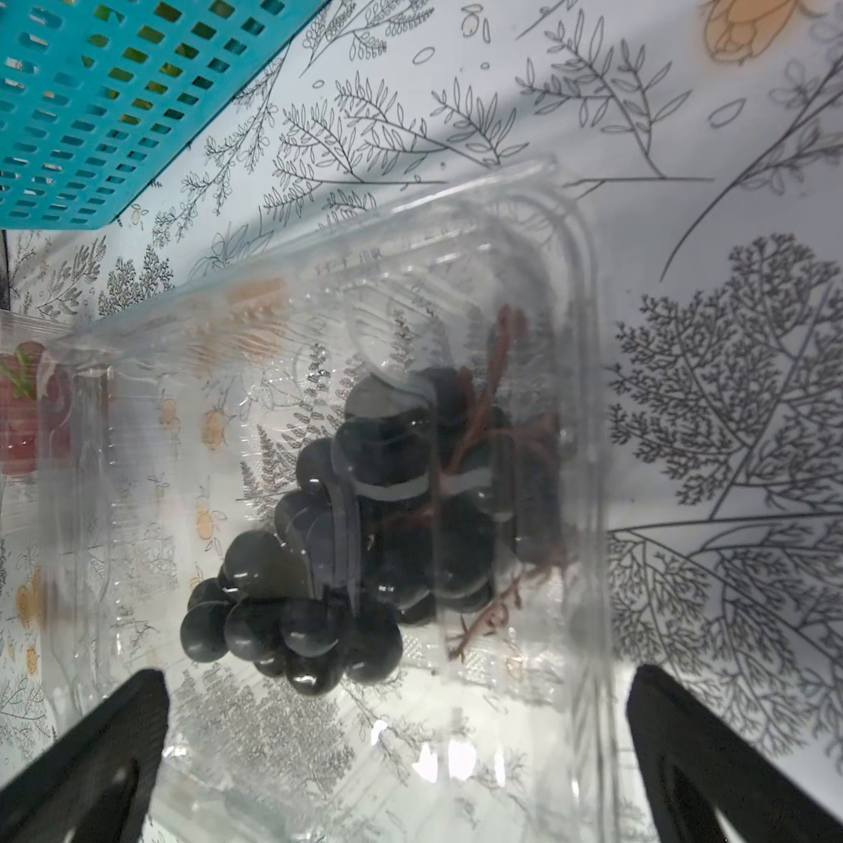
how far in front of the tool tip is the grape container at [551, 329], along the approach
A: 0.12m
B: 0.07m
C: 0.04m
D: 0.20m
B
Before grasping the grape container at [551, 329], should you move the gripper right?
A: Yes
B: No
A
Report the grape container at [551, 329]'s offset above or below the gripper's aim line in the gripper's own frame.
A: 0.05m up
B: 0.05m down
A
